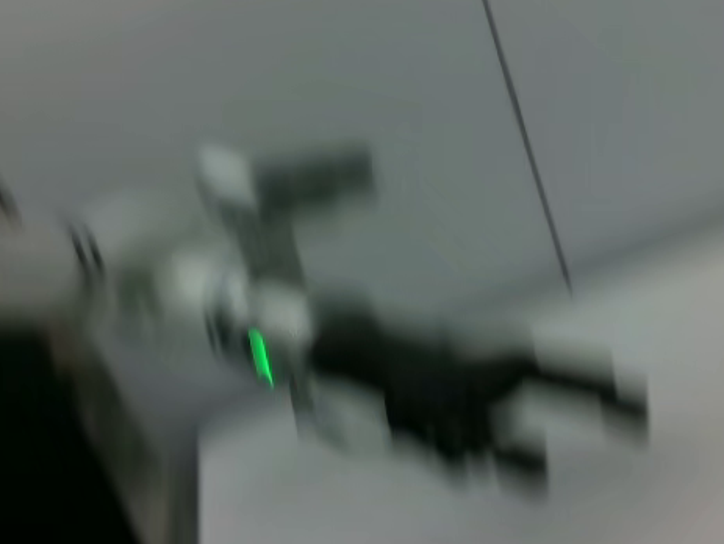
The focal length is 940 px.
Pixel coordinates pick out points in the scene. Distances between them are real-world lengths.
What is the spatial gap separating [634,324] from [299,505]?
27.9 cm

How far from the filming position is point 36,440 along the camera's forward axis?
0.689 metres

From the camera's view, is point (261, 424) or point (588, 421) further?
point (261, 424)

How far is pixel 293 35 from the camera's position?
74.5 cm

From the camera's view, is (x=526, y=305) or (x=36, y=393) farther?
(x=526, y=305)

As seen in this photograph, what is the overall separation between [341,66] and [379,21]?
4.6 cm

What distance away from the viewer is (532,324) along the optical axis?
2.501ft

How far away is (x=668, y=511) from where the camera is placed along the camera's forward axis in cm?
53.8

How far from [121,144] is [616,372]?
424 millimetres

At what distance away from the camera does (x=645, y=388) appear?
0.641 m

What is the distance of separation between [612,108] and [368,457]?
0.357 m

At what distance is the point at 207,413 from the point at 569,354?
31.9 centimetres

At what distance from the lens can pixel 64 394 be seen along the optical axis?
683 mm

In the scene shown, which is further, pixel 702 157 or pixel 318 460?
pixel 702 157

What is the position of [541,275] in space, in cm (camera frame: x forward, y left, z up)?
(84.1, -15.8, -0.3)

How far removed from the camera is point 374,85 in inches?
30.22

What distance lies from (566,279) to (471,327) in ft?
0.325

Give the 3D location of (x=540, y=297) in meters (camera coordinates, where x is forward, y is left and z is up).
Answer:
(0.804, -0.150, -0.022)

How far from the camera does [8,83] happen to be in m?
0.741

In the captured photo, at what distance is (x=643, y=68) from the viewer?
2.572 ft

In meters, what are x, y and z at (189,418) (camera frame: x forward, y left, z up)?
(0.862, 0.157, -0.133)
